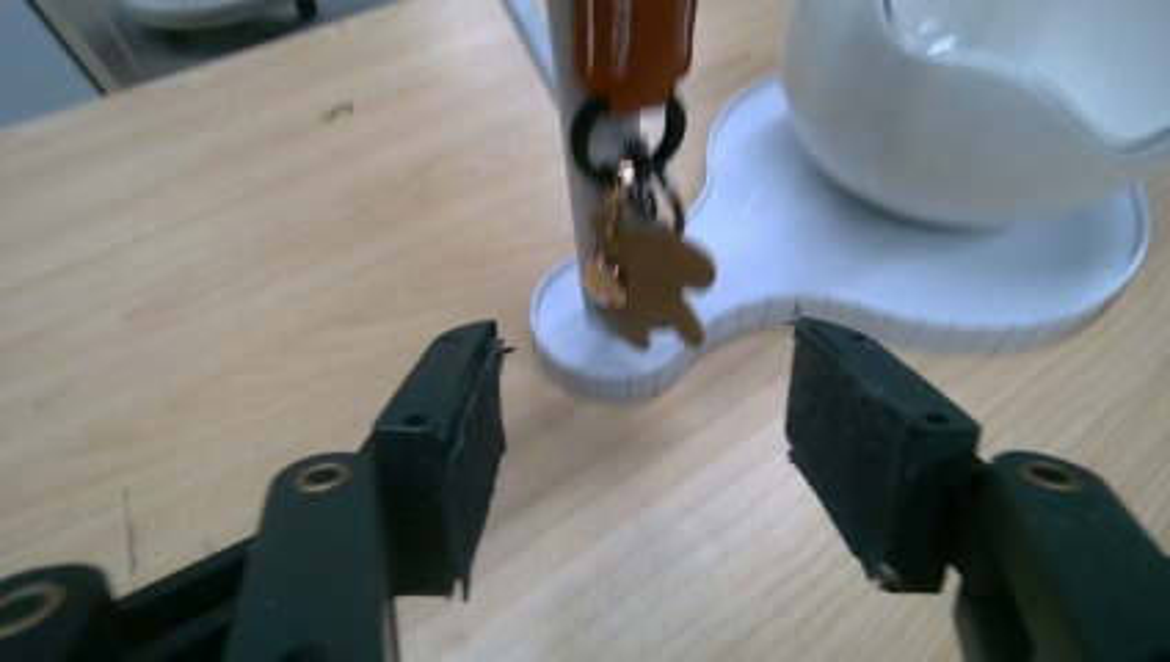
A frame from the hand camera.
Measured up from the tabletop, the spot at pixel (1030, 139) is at 72 mm.
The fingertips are 83 mm off the tabletop.
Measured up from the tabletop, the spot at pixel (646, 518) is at 0 mm.
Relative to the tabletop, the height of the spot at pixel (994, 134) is 72 mm.
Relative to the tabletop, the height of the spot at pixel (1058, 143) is 72 mm.
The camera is 179 mm above the tabletop.
